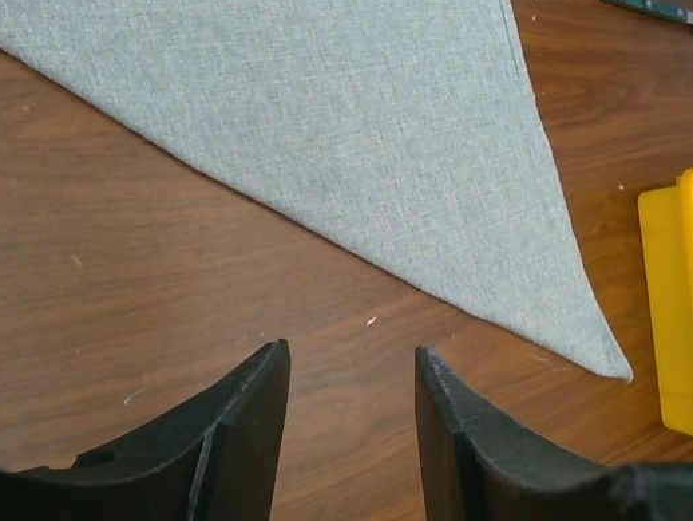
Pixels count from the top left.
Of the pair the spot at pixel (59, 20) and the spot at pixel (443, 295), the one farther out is the spot at pixel (443, 295).
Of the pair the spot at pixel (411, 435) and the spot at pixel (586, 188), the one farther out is the spot at pixel (586, 188).
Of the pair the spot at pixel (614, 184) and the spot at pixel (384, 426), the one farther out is the spot at pixel (614, 184).
